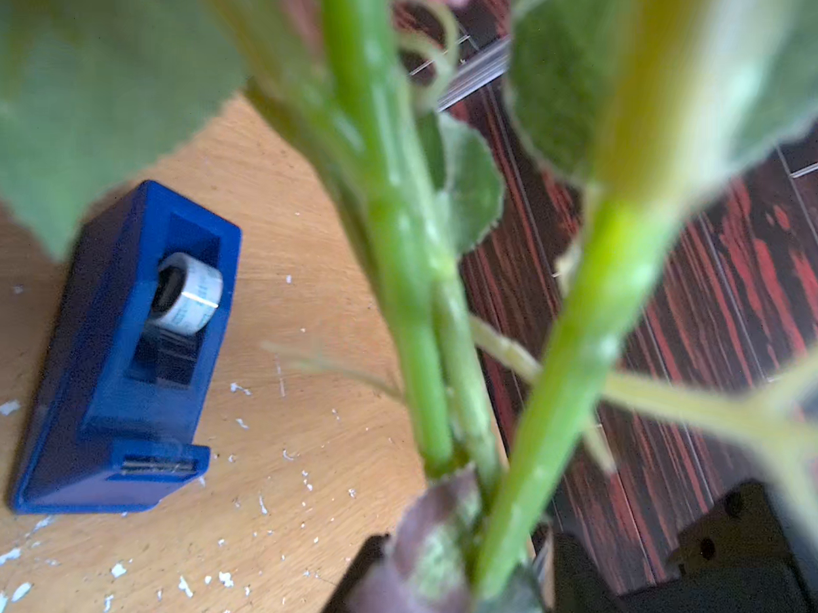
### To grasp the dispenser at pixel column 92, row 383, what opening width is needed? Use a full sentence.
The estimated width of the dispenser at pixel column 92, row 383 is 8.2 cm.

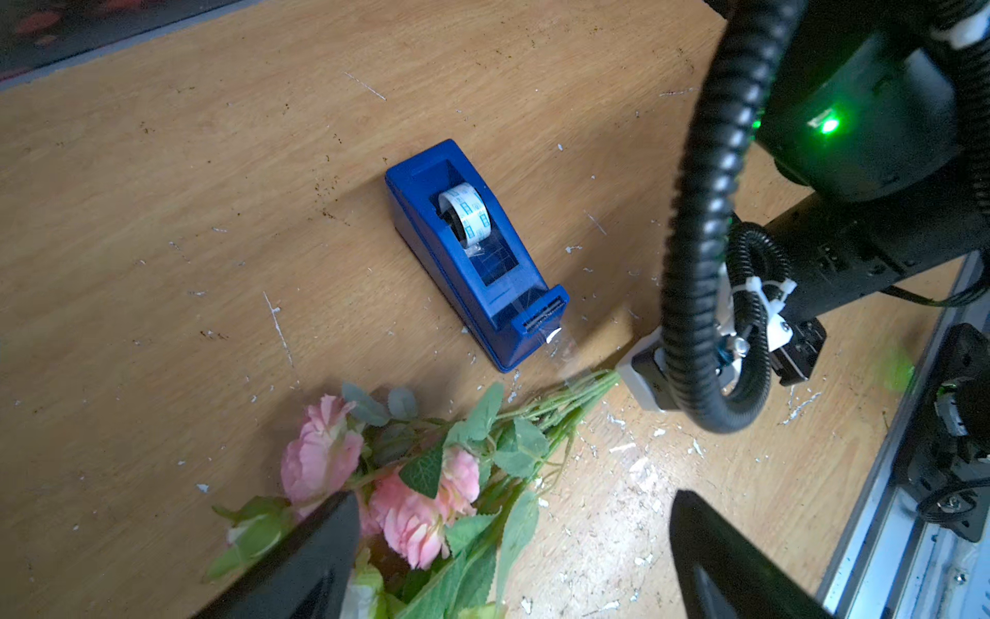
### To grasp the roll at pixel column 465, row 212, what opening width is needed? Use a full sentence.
The estimated width of the roll at pixel column 465, row 212 is 2.6 cm.

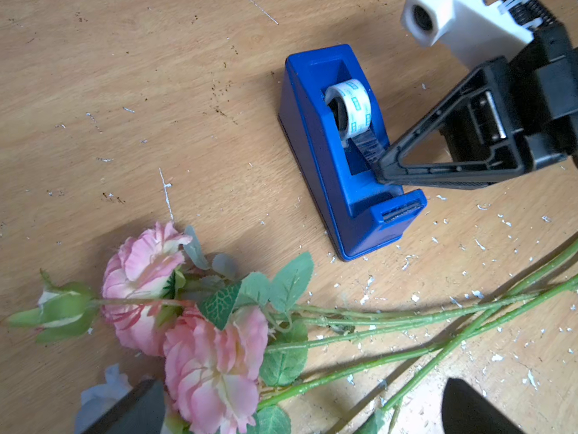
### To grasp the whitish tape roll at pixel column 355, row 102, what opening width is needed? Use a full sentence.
The estimated width of the whitish tape roll at pixel column 355, row 102 is 2.6 cm.

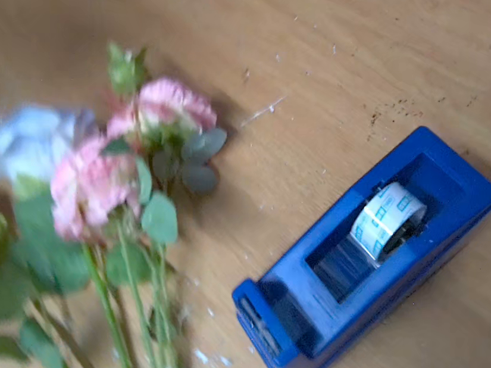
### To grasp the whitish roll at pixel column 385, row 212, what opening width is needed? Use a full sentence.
The estimated width of the whitish roll at pixel column 385, row 212 is 3.7 cm.

